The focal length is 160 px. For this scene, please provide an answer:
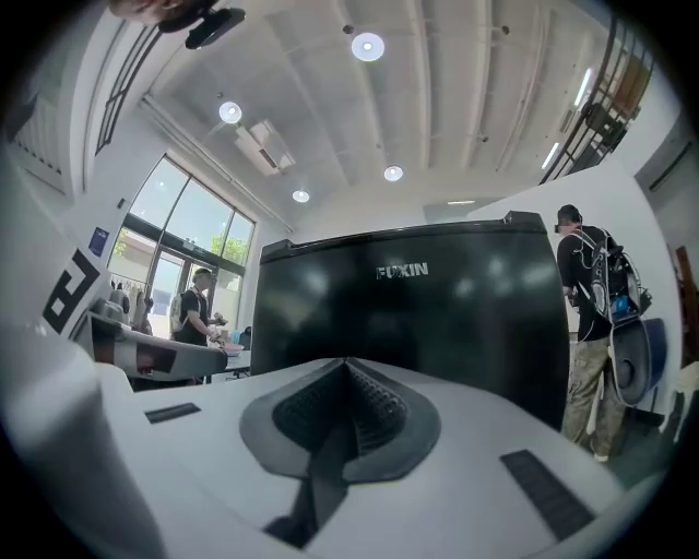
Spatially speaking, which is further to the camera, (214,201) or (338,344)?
(214,201)

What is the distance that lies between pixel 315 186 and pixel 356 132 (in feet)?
7.368

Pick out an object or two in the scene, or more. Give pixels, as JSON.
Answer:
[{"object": "backpack", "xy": [590, 295]}]

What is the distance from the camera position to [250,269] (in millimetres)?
4513

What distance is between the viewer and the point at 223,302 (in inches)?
151.05

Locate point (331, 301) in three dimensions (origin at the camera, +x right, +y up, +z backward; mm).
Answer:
(-17, -24, -169)

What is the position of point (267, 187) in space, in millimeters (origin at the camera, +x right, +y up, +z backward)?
(-2614, 2953, -4611)

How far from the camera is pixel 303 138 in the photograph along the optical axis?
353.1cm

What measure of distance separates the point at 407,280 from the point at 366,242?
59 millimetres

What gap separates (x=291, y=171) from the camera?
448.6 cm

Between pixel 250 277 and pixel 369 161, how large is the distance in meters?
5.012

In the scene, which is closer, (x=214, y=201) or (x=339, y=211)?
(x=214, y=201)

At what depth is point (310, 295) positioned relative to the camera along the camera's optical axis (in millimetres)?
178

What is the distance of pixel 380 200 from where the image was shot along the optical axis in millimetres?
4978

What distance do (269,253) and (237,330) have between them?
17.134 ft

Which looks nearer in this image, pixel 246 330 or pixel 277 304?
pixel 277 304

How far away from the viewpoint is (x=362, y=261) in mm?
171

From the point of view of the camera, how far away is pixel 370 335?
0.149 meters
